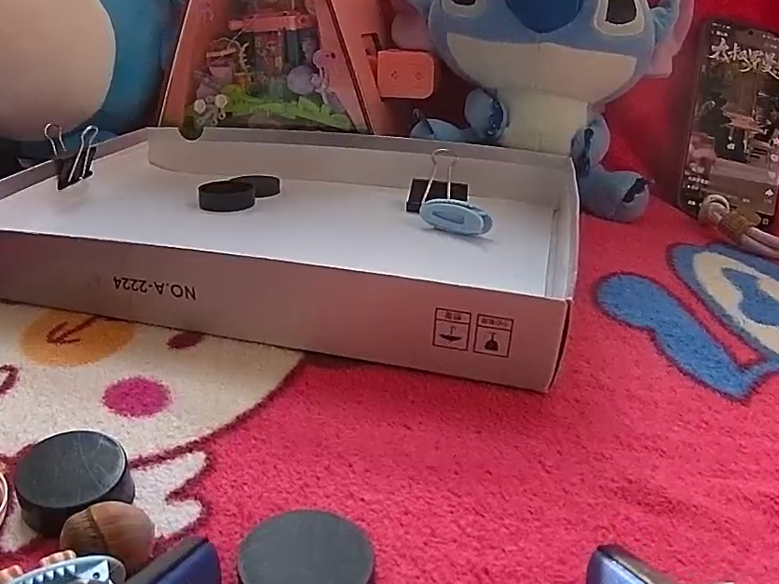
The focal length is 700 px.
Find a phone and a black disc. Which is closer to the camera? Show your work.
Phone: pixel (745, 68), depth ≈ 43.8 cm
Black disc: pixel (306, 568), depth ≈ 15.8 cm
Depths: 15.8 < 43.8
Answer: black disc
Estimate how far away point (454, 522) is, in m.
0.183
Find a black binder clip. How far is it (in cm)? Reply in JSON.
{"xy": [73, 169], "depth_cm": 38.0}
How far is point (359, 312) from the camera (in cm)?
23.7
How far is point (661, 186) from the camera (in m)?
0.479
